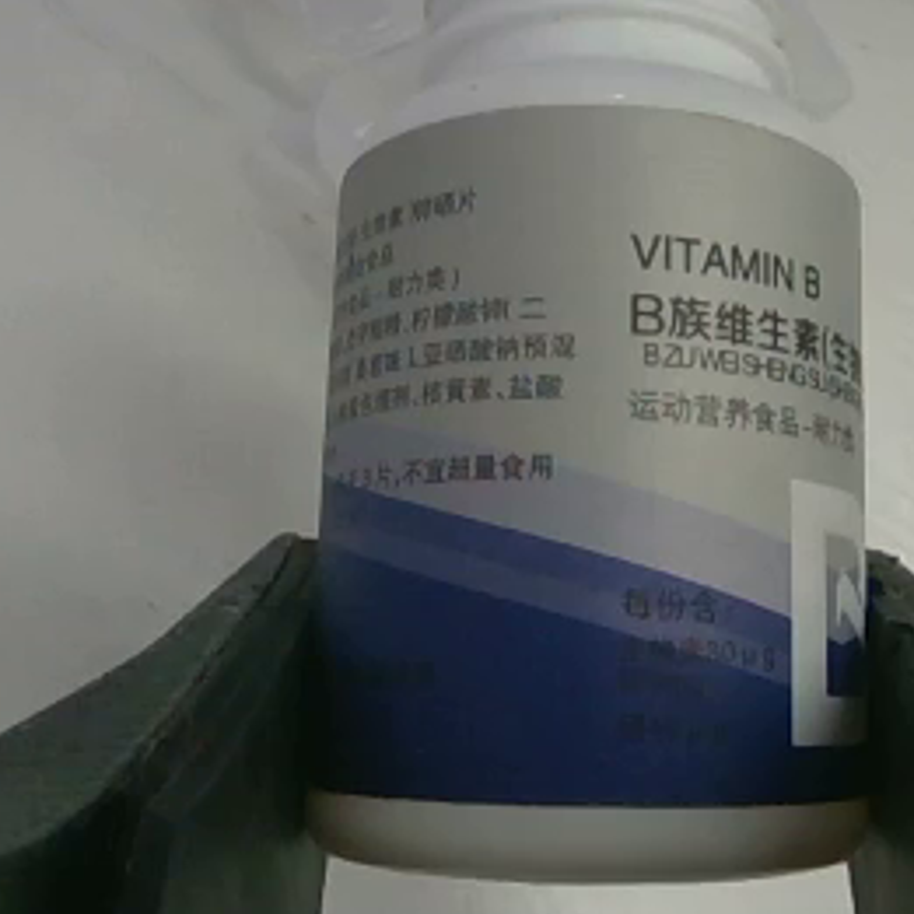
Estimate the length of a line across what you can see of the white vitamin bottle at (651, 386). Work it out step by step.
Actual span ≈ 4.5 cm
Edges: (330, 386), (859, 386)
Span in the image = 859 - 330 = 529 px
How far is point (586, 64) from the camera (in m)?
0.115
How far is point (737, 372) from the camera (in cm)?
10.9
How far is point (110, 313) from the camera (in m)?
0.216
